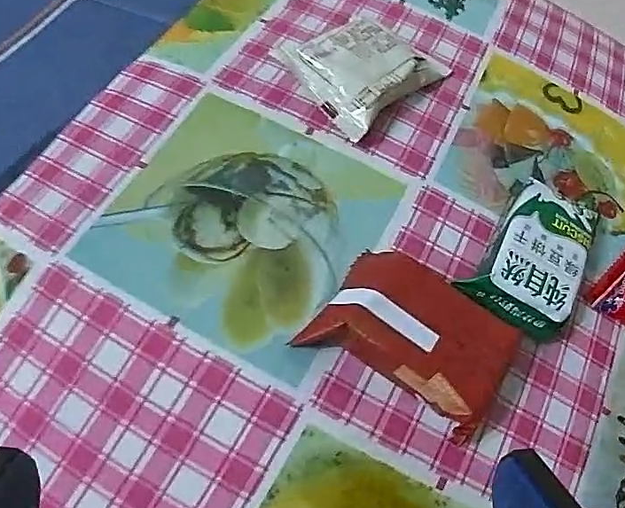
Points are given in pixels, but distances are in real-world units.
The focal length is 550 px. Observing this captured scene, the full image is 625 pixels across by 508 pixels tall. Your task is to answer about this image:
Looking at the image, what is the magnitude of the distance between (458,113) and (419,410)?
0.543 feet

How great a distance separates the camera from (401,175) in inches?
10.43

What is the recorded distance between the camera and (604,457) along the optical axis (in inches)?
8.22

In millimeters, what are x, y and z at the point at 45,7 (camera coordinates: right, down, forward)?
(-175, -171, 310)

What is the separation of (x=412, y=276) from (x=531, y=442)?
0.089 meters

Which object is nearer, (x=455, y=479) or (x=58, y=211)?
(x=455, y=479)

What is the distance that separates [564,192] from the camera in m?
0.274

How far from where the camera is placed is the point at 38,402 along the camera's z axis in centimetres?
18.8

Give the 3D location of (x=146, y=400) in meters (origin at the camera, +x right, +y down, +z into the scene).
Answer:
(-0.063, 0.056, 0.196)

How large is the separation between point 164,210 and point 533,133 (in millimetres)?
206

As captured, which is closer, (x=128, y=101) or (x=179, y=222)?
(x=179, y=222)

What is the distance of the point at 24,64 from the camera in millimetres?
281

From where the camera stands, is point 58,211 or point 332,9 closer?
point 58,211

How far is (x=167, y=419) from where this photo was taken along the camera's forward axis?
0.194 metres

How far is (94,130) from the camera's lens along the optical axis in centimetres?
25.9

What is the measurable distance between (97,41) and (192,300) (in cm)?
18.6

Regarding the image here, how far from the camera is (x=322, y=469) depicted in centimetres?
19.2

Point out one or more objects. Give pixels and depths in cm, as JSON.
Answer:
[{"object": "dark red box", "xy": [412, 328], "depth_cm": 19.9}, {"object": "green packet", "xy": [532, 261], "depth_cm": 22.2}, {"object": "silver packet", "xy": [363, 75], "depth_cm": 26.5}]
